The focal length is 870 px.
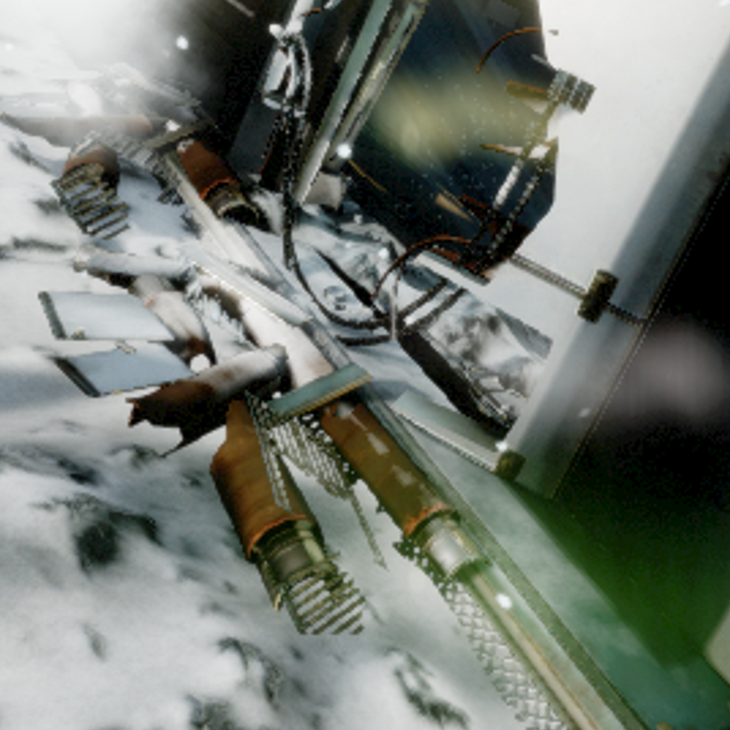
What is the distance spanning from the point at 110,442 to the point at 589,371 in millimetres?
2267

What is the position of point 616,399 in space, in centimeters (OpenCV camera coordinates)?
(133, 17, 448)

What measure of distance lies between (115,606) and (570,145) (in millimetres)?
2738

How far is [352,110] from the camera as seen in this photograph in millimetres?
7285

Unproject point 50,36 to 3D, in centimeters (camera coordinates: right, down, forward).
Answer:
(-358, -387, 1051)

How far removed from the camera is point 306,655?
3.35 meters

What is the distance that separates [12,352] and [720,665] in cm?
369

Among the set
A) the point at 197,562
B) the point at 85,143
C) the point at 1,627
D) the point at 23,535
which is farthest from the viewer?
the point at 85,143

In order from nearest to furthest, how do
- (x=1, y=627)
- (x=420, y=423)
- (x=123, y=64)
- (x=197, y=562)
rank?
(x=1, y=627), (x=197, y=562), (x=420, y=423), (x=123, y=64)

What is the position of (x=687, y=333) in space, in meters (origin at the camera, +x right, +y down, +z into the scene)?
(1.60, -0.15, 4.14)

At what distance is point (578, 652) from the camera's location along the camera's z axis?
3.68 meters

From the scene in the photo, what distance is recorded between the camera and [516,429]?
4640 millimetres

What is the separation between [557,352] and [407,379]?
3.89ft

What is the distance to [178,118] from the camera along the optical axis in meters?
8.13

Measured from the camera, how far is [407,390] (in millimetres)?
5050

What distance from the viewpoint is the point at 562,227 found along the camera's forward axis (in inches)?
168

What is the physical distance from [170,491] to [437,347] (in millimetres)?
2552

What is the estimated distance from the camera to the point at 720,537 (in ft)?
12.9

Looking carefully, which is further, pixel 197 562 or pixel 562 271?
pixel 562 271

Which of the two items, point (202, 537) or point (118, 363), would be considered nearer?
point (202, 537)

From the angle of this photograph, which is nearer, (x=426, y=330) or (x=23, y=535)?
(x=23, y=535)

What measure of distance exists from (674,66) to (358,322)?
2.75 metres

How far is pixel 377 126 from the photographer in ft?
52.3
